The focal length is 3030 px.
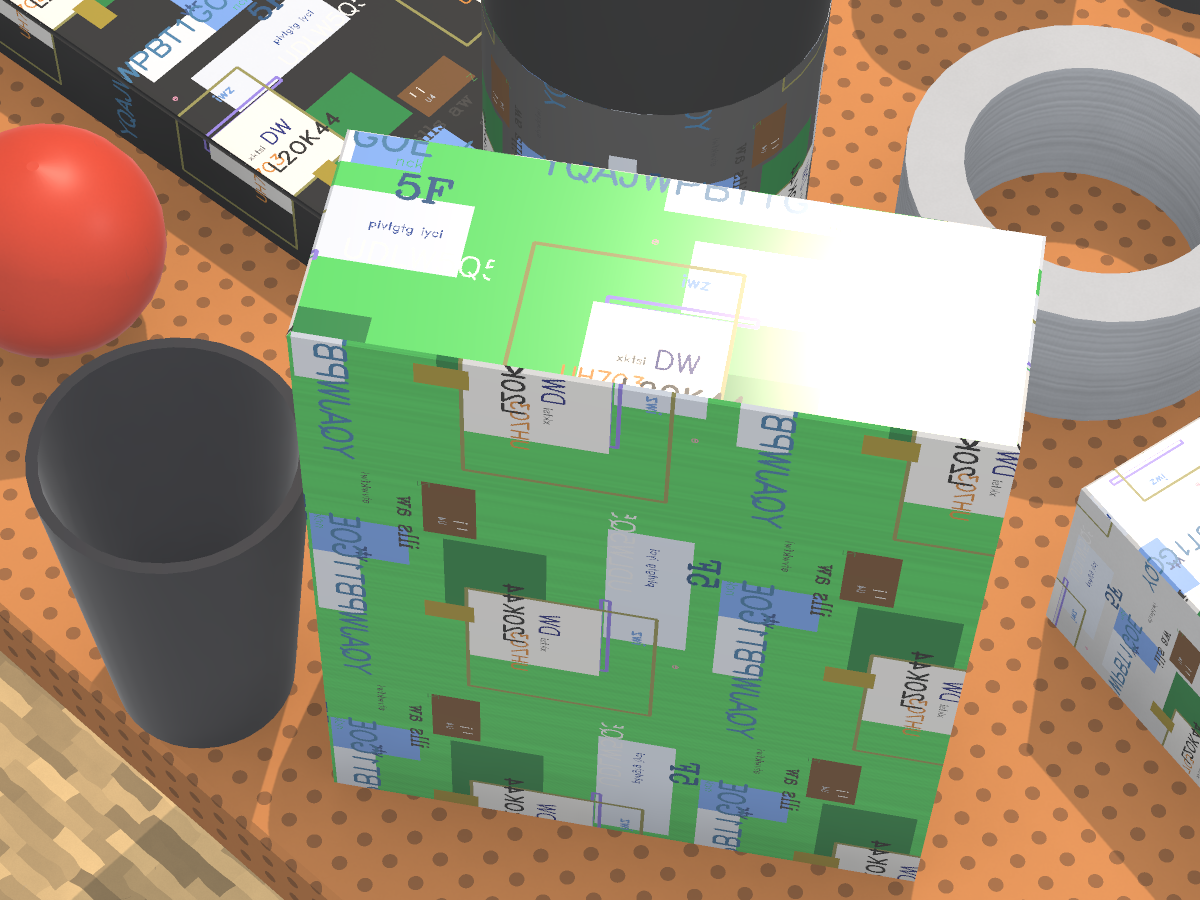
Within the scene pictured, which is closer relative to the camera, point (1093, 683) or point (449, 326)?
point (449, 326)

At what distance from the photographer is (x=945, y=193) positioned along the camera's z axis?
860 millimetres

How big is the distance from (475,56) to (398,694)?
0.772 ft

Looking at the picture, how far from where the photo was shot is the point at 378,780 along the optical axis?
2.617ft

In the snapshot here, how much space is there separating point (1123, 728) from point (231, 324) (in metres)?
0.282

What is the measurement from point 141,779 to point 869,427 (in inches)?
49.54

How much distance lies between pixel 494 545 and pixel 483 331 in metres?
0.071

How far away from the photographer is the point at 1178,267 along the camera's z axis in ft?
2.778

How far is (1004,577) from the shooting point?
2.771ft

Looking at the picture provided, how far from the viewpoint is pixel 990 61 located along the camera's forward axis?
88.8 cm

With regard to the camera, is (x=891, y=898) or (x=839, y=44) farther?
(x=839, y=44)

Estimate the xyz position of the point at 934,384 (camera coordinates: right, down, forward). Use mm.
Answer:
(70, -14, 633)

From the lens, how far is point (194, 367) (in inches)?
29.86

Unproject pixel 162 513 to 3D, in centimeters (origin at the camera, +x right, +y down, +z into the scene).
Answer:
(-11.6, 1.7, 80.0)

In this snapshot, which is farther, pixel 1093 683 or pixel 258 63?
pixel 258 63

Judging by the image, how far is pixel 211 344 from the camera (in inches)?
29.67

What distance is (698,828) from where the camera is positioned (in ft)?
2.584
